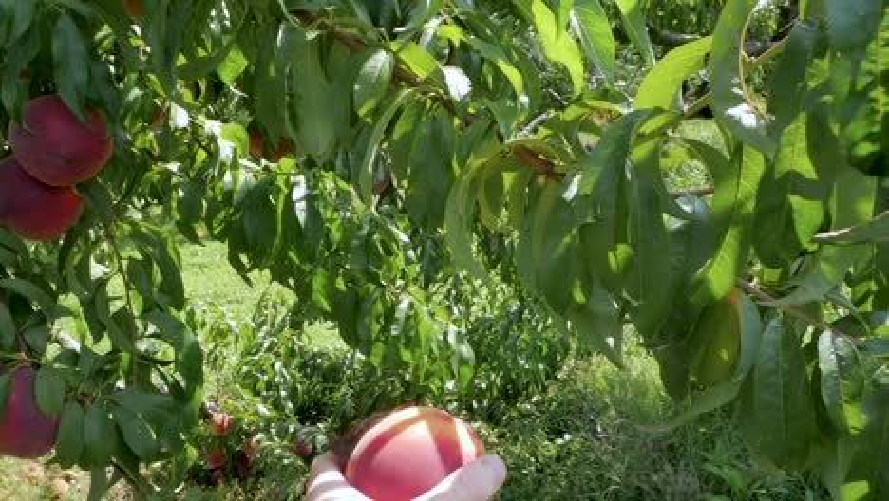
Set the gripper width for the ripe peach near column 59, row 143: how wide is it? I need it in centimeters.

8

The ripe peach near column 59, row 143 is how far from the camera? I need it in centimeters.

151

